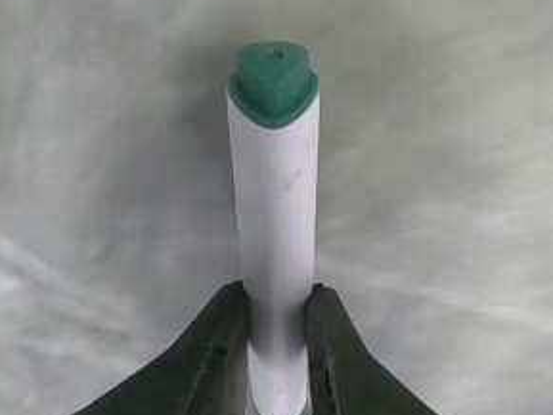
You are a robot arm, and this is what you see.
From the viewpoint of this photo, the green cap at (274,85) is 4 in away.
